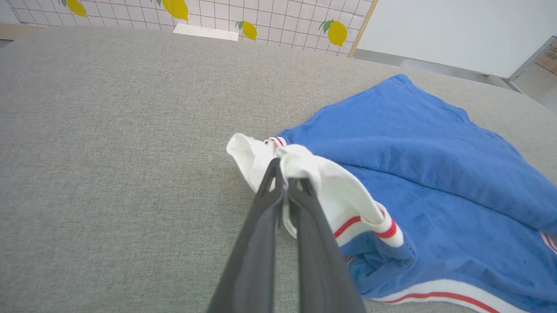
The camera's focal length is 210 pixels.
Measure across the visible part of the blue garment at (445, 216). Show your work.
True size ≈ 25.2 cm
Opposite edges: (376, 85), (485, 291)
Size in the image = √((485 − 376)² + (291 − 85)²) = 233 px
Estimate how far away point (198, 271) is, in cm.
14.3
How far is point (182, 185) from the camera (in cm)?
17.3
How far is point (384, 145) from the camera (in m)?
0.21
